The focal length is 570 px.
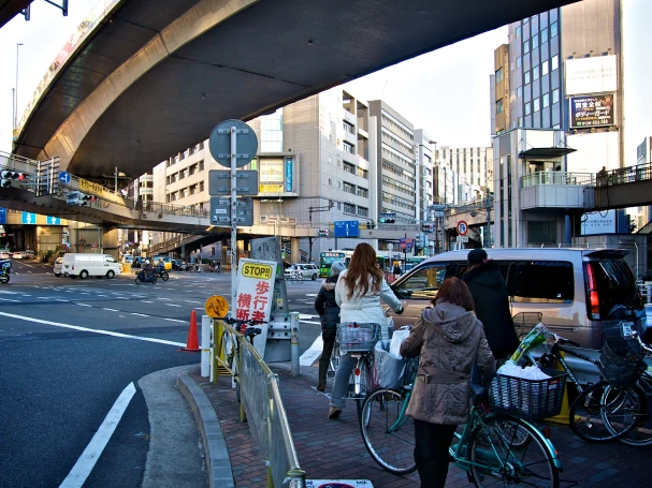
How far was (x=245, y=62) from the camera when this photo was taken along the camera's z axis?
28125 mm

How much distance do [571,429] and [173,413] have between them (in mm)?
4395

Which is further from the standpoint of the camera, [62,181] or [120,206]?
[120,206]

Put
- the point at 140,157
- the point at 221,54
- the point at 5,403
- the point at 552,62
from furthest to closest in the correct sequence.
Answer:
the point at 552,62 → the point at 140,157 → the point at 221,54 → the point at 5,403

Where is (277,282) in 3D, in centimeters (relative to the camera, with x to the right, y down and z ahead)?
(-75, 60, 873)

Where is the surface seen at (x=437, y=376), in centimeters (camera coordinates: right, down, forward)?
(72, 87, 374)

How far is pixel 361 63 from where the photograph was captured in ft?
91.5

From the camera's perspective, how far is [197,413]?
6.46 metres

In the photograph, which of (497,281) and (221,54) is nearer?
(497,281)

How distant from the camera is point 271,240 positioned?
883 centimetres

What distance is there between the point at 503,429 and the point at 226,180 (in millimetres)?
5591

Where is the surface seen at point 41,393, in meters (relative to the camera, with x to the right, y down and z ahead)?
(-3.84, 2.02, 7.43)

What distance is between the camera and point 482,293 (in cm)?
532

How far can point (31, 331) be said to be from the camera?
518 inches

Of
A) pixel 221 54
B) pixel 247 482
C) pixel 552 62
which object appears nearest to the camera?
pixel 247 482

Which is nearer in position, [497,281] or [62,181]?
[497,281]

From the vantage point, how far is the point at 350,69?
94.1 feet

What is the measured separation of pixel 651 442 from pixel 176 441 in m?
4.53

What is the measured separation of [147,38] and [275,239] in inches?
922

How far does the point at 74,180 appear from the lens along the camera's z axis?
39329 mm

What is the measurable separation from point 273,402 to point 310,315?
48.2 ft

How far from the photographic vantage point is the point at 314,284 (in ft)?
139

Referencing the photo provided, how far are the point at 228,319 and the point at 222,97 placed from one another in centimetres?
2707
